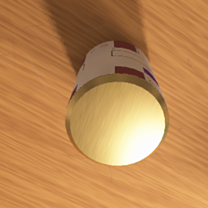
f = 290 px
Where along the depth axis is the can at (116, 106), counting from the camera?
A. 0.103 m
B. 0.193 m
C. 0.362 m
B. 0.193 m
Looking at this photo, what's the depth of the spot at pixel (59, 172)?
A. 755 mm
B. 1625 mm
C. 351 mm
C. 351 mm
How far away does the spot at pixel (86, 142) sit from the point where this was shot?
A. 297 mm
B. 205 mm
B. 205 mm
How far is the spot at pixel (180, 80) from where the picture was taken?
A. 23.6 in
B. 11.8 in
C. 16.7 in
B. 11.8 in
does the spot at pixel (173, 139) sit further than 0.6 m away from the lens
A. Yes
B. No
B. No
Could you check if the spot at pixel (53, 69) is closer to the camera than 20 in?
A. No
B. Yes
B. Yes
